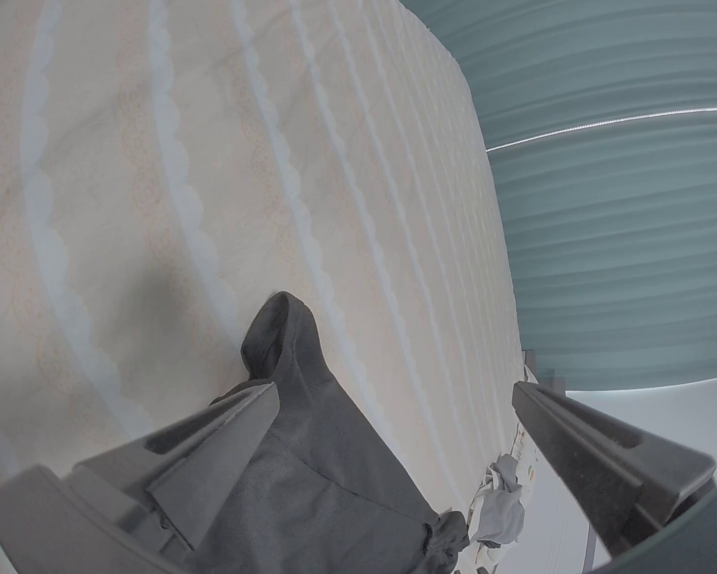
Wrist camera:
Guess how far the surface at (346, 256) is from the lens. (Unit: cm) 22.7 cm
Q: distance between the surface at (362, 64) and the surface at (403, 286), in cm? 29.0 cm
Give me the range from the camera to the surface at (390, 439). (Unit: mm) 256 mm
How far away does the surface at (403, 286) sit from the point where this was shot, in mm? 296 mm
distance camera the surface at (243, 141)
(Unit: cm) 15.2 cm
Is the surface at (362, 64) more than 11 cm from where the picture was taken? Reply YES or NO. YES
